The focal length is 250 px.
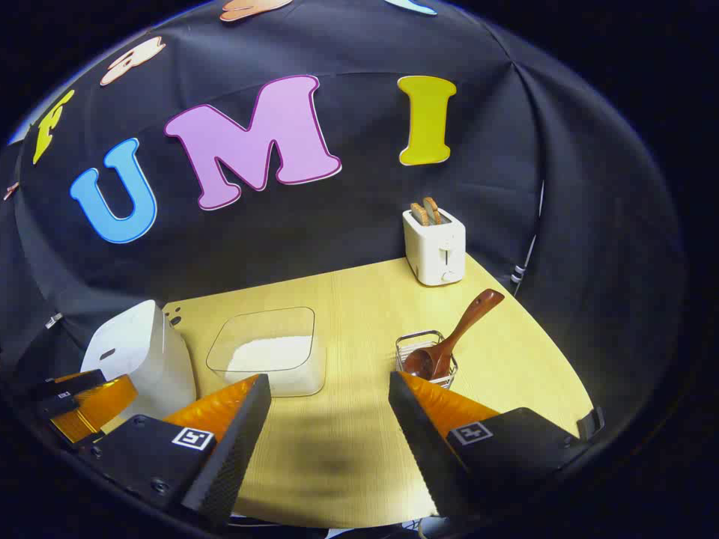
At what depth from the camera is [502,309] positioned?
0.478 meters

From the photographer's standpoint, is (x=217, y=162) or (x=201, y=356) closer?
(x=217, y=162)

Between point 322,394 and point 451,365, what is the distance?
22.6 cm

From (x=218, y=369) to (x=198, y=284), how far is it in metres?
0.455

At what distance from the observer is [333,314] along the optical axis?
1.886ft

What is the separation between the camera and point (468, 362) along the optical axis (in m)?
0.380

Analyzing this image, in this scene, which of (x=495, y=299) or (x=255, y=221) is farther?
(x=255, y=221)

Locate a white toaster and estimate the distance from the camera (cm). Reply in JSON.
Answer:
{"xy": [435, 244], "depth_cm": 53.7}

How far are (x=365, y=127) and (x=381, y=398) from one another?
2.013 feet

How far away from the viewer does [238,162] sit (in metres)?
0.430

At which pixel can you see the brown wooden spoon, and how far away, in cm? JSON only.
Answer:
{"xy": [446, 346], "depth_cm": 29.1}

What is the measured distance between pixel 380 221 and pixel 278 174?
0.318 metres

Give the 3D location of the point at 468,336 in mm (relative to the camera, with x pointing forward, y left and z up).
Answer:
(438, -226, -149)

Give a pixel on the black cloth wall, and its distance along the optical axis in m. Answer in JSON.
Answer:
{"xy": [303, 233], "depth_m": 0.633}

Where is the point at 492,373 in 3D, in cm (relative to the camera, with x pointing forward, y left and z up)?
(34.3, -24.4, -20.1)

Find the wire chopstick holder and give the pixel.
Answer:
(404, 352)

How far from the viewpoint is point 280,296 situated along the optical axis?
0.681m

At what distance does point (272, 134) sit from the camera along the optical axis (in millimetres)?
409

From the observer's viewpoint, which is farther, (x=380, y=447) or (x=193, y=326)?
(x=193, y=326)

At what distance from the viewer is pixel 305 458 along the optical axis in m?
0.248

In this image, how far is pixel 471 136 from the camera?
0.519 metres
